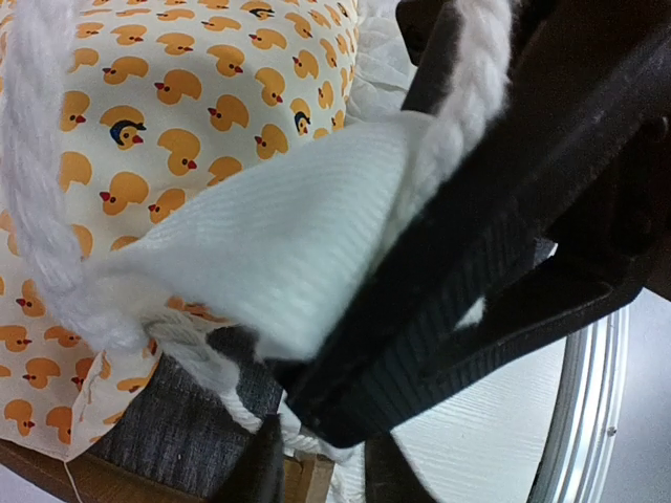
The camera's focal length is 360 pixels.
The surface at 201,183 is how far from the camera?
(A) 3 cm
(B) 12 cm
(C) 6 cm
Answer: B
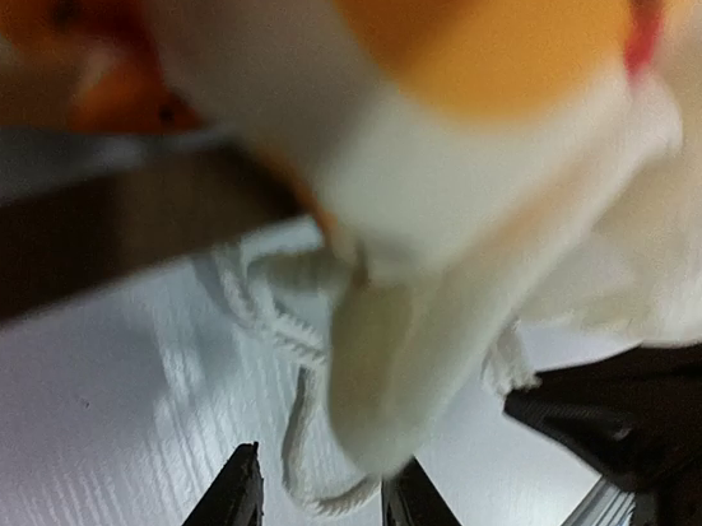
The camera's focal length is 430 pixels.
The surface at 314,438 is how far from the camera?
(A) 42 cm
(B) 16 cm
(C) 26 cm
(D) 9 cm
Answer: B
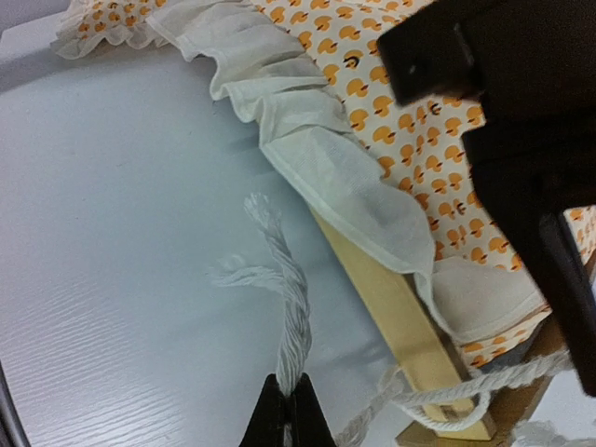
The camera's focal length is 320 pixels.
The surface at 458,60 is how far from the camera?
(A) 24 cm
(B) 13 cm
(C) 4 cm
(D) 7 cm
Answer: C
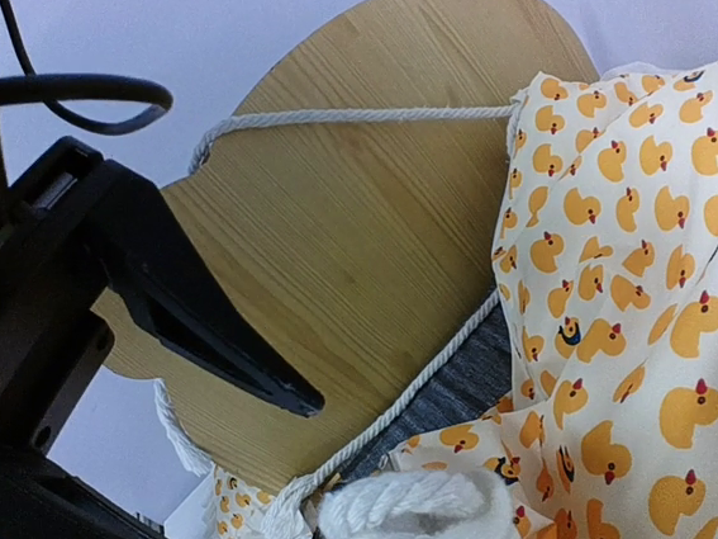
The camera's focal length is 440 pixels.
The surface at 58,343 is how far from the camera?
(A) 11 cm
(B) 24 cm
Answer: A
